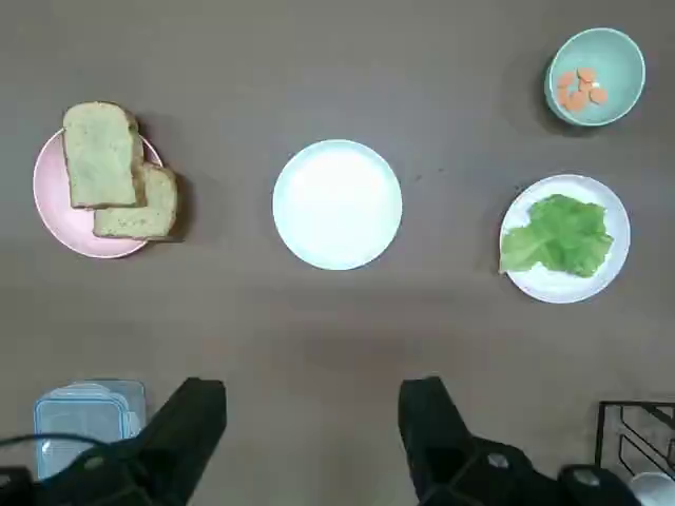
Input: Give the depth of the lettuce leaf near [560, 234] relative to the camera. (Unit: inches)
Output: The lettuce leaf near [560, 234] sits about 22.8 in away.
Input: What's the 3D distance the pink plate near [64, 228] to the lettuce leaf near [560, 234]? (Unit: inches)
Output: About 28.7 in.
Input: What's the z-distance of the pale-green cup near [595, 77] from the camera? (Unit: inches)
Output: Its depth is about 22.0 in.
